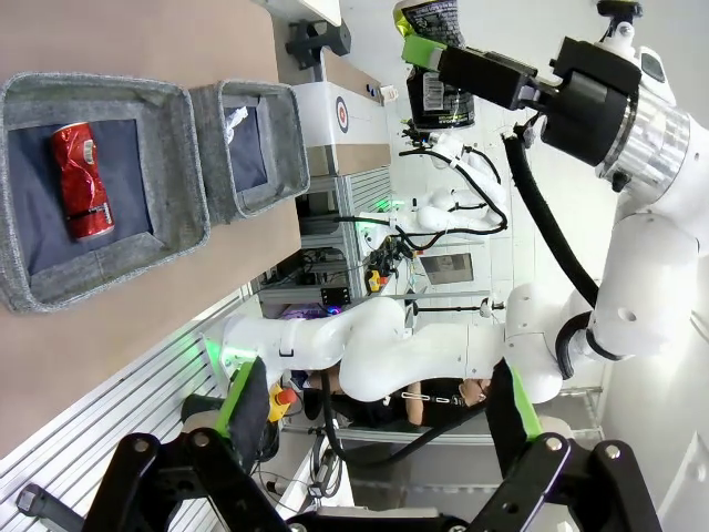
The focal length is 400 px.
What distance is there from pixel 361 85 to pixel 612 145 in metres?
2.100

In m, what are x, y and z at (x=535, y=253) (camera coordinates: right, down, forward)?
(1.470, -0.145, 3.122)

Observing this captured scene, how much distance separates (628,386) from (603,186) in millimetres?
1677

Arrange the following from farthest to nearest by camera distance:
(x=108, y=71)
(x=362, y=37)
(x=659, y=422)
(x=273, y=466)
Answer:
1. (x=362, y=37)
2. (x=659, y=422)
3. (x=273, y=466)
4. (x=108, y=71)

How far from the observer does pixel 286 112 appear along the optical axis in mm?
782

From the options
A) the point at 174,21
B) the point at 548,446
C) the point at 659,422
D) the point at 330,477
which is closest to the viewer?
the point at 548,446

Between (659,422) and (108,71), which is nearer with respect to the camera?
(108,71)

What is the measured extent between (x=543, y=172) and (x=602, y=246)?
83.1 cm

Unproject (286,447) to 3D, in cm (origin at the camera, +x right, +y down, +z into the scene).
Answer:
(-21.5, 52.7, 111.3)

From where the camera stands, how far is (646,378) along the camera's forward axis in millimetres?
2398

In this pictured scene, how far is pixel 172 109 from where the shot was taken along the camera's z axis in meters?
0.473

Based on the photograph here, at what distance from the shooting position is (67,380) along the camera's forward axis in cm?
36.1

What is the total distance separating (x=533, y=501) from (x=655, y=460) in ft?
10.276

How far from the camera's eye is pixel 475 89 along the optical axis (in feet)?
0.776

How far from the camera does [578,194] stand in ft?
9.641

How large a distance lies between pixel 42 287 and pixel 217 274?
13.37 inches

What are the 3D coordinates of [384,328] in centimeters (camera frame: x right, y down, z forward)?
(5.3, 11.6, 79.8)

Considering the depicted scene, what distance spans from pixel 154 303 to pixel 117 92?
287mm

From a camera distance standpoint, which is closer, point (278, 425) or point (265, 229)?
point (265, 229)

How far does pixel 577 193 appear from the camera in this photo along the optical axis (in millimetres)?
2942

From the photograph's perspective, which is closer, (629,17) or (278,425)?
(629,17)

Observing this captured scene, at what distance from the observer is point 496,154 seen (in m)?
3.052

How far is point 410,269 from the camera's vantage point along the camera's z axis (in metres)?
2.638
